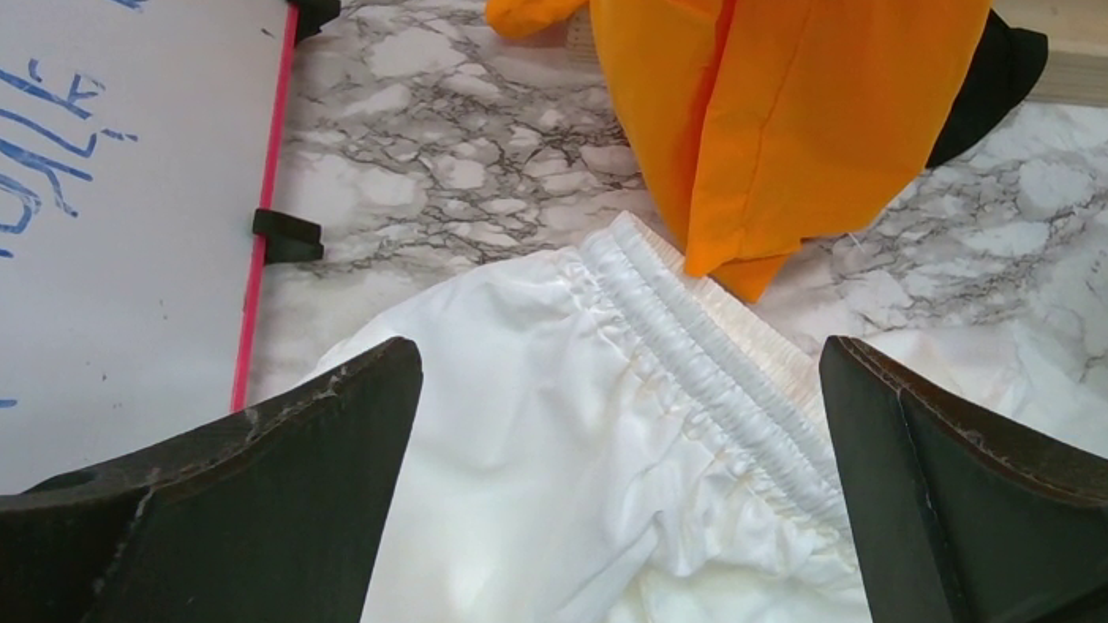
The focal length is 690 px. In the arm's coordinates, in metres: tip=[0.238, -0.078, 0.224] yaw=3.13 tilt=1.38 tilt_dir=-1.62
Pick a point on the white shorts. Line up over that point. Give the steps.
White shorts: at (615, 506)
Where the gripper would land: (557, 495)
Offset right in the picture ≈ 0.022 m
Offset up in the picture ≈ -0.008 m
Picture right, in the arm's axes = (cos(yaw), sin(yaw)) = (cos(3.13), sin(3.13)) = (-1.000, 0.012)
Picture up, in the arm's axes = (-sin(yaw), cos(yaw)) = (-0.012, -1.000)
Move = offset right * picture right + offset up * picture up = 0.022 * (-1.000, 0.012) + (-0.008) * (-0.012, -1.000) = (-0.022, 0.008) m
New position = tip + move = (0.238, -0.078) + (-0.022, 0.008) = (0.216, -0.070) m
Length of the move = sqrt((-0.022)^2 + 0.008^2) = 0.023 m
Lined up before moving (within 0.02 m)? 0.023 >= 0.02, so no
